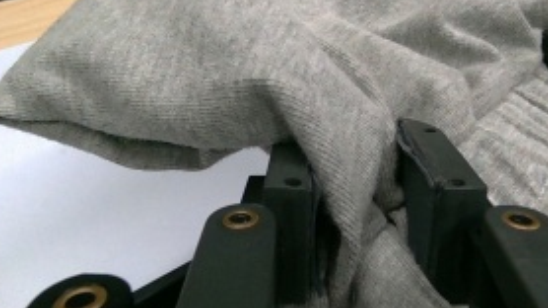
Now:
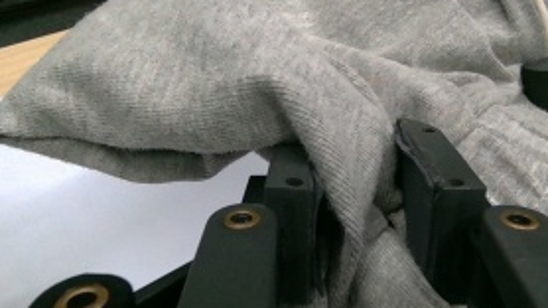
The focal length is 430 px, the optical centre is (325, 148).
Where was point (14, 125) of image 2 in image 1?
moved
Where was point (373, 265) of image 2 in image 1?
moved
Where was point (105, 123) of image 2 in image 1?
moved
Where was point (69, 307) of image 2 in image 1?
on the gripper
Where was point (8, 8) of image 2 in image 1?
out of view
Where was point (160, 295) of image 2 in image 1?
on the gripper
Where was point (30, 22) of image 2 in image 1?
out of view
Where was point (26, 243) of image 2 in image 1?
out of view
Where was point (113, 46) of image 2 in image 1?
moved
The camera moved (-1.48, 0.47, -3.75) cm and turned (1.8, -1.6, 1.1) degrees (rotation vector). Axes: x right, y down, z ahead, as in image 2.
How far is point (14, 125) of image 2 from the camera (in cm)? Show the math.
Same point in image 1: it moved, so can't triangulate
Depth ≈ 9.9 cm
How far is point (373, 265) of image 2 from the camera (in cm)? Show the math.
Same point in image 1: it moved, so can't triangulate
Depth ≈ 9.3 cm
